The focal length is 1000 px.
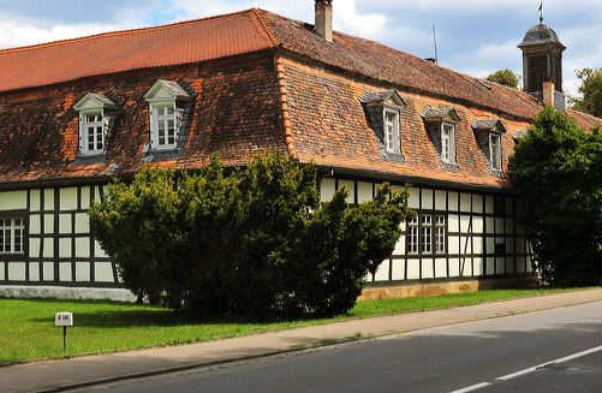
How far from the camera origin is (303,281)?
2077 cm

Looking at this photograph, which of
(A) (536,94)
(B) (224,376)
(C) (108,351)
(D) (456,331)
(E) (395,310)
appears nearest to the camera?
(B) (224,376)

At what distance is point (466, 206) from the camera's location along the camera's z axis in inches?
1336

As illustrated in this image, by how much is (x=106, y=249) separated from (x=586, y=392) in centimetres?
1312

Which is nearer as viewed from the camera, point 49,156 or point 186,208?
point 186,208

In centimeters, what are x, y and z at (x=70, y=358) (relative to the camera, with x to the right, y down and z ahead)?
(-329, 231, 1421)

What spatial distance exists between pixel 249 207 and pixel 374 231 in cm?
279

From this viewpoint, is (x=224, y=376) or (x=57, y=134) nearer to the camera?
(x=224, y=376)

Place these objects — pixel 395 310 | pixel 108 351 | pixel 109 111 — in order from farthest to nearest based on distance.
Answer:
1. pixel 109 111
2. pixel 395 310
3. pixel 108 351

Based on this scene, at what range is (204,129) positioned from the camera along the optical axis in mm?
26983

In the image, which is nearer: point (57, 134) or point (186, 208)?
point (186, 208)

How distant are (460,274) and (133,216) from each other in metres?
15.9

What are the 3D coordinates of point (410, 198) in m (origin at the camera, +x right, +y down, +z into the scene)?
(3.32, 0.07, 30.57)

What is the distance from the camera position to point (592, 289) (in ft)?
110

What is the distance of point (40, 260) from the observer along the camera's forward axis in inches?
1192

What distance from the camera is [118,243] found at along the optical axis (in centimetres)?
2094

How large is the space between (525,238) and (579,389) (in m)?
27.7

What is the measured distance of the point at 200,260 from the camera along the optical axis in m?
20.5

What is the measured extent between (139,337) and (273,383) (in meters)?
6.04

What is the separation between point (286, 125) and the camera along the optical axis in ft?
82.6

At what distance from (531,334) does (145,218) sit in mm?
7876

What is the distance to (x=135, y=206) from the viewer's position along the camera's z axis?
2027cm

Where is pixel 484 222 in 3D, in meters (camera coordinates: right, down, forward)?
(6.39, 0.91, 35.18)
